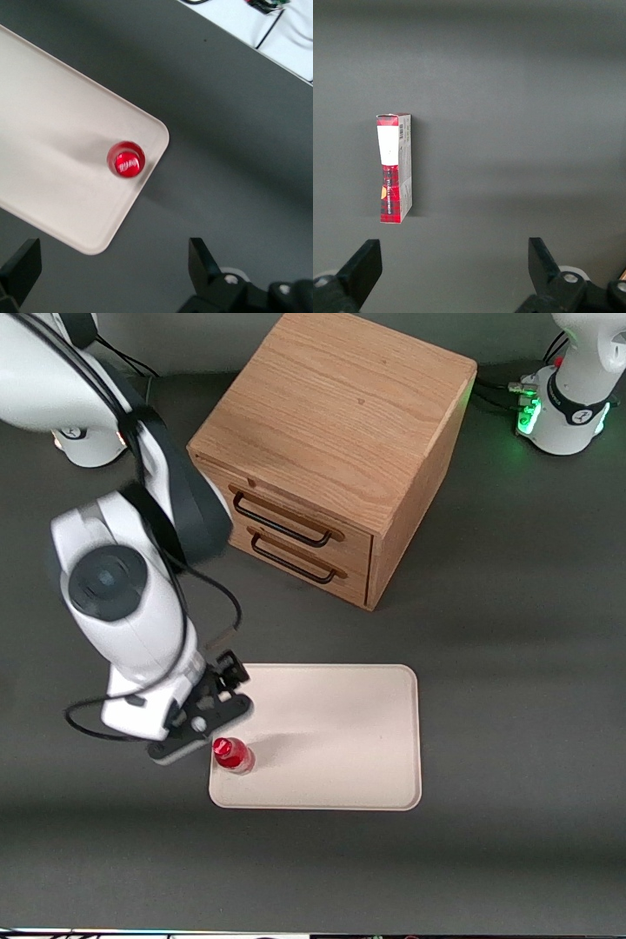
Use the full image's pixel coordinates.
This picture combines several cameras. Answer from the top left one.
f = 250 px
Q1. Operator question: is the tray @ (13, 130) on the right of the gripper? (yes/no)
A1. no

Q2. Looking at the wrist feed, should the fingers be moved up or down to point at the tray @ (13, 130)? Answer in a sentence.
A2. To point right at the tray @ (13, 130), the image-frame shift for the gripper is up.

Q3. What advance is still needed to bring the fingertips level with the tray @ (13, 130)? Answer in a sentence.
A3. The approach depth from the fingertips to the tray @ (13, 130) is about 0.286 metres.

